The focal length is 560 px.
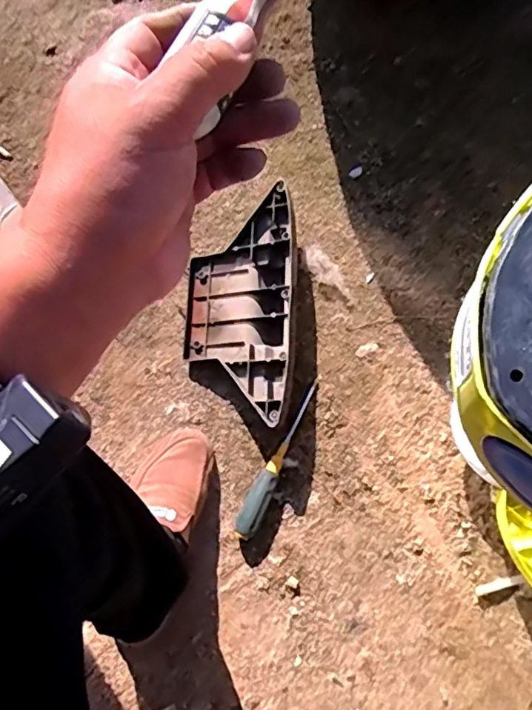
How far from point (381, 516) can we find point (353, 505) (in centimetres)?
3.7

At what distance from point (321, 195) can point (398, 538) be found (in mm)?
493

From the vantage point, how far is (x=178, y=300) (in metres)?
0.80

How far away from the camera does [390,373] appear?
2.514 ft

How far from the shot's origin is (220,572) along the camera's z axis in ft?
2.35

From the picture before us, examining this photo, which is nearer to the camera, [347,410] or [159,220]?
[159,220]

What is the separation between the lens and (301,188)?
32.94 inches

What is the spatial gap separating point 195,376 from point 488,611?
0.48 meters

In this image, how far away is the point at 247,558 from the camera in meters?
0.72

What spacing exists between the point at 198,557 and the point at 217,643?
10.4cm

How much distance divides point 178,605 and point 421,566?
30.8cm

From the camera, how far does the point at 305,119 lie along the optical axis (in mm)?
852

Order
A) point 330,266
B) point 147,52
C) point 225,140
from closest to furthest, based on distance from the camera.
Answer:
point 147,52 → point 225,140 → point 330,266

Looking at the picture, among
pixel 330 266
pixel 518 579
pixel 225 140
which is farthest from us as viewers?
pixel 330 266

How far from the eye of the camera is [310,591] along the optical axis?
2.315 ft

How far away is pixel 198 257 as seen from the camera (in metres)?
0.80

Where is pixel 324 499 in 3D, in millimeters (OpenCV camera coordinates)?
(77, 188, 732)

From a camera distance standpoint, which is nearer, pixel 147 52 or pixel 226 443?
pixel 147 52

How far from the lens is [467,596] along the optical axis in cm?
69.2

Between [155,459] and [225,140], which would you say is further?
[155,459]

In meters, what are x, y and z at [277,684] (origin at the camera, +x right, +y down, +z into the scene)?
(0.014, 0.399, 0.682)

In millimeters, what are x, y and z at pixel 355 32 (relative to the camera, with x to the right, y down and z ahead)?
(139, -502, 875)

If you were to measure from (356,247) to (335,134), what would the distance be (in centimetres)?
18.2
